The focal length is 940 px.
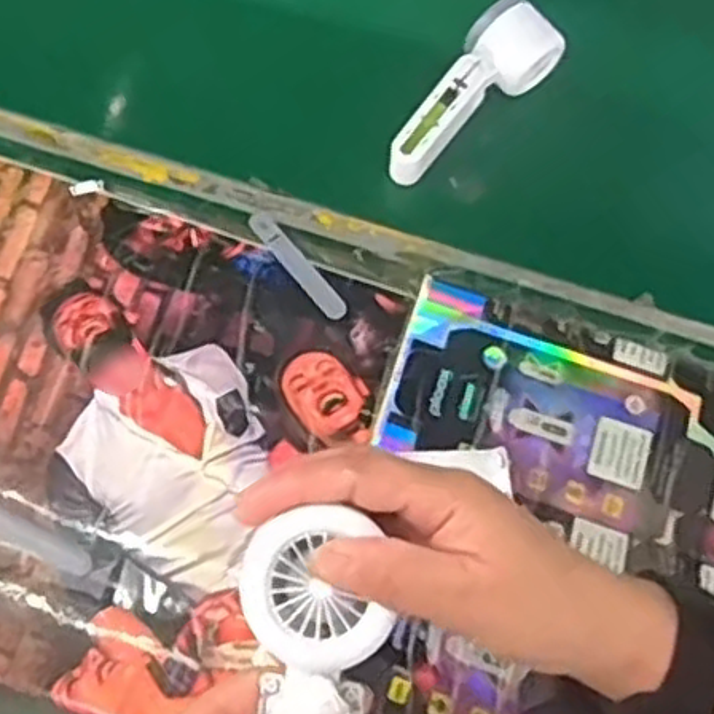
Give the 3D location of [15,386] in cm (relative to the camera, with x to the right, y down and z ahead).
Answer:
(-22.4, 1.9, 60.5)

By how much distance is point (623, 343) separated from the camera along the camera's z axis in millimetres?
642

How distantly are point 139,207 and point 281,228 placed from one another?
0.103 meters

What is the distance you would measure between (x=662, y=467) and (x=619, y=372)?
0.066 meters

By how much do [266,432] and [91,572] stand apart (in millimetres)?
136

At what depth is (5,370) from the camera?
1.994 feet

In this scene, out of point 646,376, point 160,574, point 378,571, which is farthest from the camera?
point 646,376

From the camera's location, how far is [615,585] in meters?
0.354

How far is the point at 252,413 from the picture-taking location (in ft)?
2.013

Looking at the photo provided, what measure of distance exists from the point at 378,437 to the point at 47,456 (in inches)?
8.33

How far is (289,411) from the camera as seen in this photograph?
61.5 centimetres

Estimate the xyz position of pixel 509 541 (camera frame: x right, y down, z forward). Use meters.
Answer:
(0.053, 0.063, 0.340)

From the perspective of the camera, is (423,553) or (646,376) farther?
(646,376)

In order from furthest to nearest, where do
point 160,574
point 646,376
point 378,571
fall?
point 646,376, point 160,574, point 378,571

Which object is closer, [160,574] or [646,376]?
[160,574]

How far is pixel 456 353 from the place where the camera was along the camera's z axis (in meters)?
0.631

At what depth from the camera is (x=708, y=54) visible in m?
0.894

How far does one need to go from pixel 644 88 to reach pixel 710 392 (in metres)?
0.450

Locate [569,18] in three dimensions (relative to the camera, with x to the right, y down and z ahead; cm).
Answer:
(22.6, -36.0, 98.2)

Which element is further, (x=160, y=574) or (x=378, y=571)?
(x=160, y=574)

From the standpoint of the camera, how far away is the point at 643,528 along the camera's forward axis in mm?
608

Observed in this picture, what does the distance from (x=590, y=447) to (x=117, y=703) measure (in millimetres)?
327

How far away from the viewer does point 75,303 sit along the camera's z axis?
62.6cm
